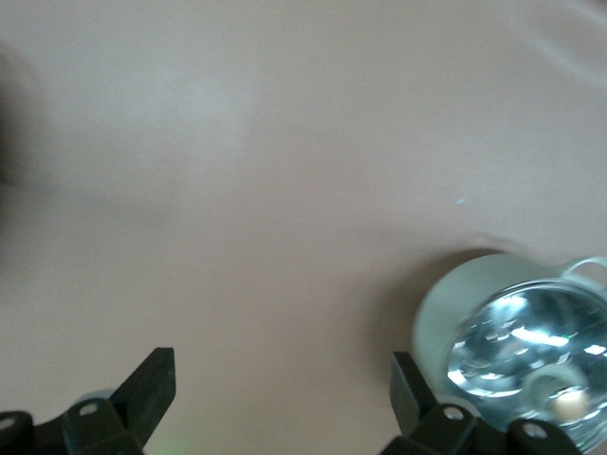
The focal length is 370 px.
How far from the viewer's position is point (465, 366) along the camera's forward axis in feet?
1.639

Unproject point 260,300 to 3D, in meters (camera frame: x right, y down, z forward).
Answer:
(-0.072, 0.106, 0.572)

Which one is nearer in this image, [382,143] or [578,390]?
[578,390]

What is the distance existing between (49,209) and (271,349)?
400 mm

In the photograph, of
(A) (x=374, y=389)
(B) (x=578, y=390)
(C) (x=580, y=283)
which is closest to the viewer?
(B) (x=578, y=390)

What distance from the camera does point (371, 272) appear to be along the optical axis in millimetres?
565

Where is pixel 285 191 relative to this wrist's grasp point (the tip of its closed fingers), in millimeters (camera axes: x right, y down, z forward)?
(-21, -121, 379)

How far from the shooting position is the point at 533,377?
414 mm

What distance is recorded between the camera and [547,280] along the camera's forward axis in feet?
1.408

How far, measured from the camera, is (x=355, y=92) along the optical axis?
0.520 metres

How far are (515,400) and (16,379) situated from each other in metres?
0.759

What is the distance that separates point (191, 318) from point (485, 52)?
58.4 centimetres

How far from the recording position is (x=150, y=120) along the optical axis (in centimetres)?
52.6

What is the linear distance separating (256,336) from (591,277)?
532 millimetres

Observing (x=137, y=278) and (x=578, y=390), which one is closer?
(x=578, y=390)

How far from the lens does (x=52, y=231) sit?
555 millimetres

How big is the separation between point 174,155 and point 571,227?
1.986 feet

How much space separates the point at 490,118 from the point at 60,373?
778 mm

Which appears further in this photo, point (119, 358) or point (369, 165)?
point (119, 358)

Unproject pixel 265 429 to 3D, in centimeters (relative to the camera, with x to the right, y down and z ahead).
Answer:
(-6.9, 33.2, 61.1)

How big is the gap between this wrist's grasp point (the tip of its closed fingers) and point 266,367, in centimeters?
45.9

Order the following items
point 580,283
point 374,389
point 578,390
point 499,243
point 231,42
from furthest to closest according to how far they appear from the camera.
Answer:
point 374,389 → point 499,243 → point 231,42 → point 580,283 → point 578,390

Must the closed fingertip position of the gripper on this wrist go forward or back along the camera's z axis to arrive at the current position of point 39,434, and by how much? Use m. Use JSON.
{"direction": "back", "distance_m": 0.064}

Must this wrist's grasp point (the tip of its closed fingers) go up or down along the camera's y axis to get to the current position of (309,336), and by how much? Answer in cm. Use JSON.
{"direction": "down", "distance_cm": 10.3}

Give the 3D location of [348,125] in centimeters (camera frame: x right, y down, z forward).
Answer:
(6.0, -15.2, 52.7)

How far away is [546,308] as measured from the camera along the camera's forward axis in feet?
1.655

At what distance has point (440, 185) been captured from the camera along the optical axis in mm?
543
